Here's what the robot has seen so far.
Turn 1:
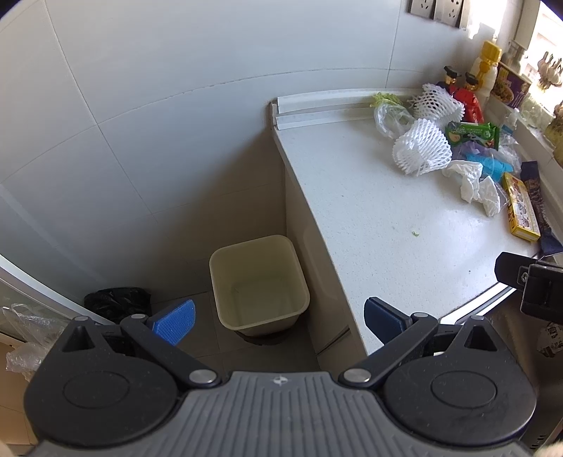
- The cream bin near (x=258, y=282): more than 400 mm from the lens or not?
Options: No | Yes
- Yes
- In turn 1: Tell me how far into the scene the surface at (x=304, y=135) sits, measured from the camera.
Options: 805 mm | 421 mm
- 421 mm
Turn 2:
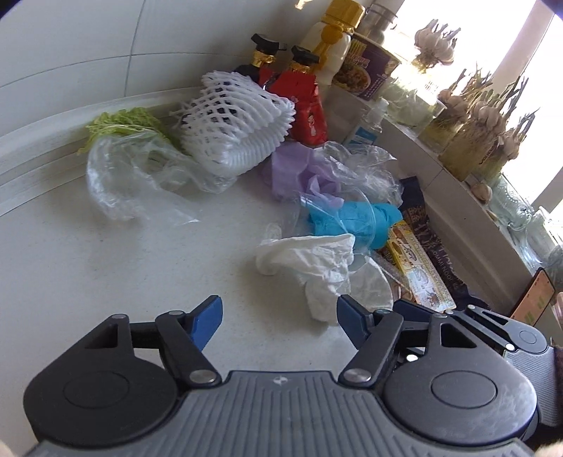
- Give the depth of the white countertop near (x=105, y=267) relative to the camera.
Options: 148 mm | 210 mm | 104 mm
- 148 mm
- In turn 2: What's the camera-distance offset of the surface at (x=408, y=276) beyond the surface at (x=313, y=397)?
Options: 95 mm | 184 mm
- 184 mm
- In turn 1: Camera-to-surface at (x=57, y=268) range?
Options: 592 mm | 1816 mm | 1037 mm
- 592 mm
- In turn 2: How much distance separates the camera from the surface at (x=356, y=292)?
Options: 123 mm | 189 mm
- 189 mm
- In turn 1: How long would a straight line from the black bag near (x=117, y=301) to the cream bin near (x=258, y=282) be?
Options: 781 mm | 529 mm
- 529 mm
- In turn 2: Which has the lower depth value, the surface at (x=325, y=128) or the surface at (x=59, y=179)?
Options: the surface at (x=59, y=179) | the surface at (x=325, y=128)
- the surface at (x=59, y=179)
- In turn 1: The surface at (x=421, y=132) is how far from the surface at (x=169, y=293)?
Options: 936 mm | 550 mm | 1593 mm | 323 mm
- 936 mm
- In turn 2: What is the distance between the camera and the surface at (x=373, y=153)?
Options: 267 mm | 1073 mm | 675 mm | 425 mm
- 267 mm
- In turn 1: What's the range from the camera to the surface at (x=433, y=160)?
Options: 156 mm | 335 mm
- 335 mm
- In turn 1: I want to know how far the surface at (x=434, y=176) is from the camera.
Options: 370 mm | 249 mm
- 370 mm
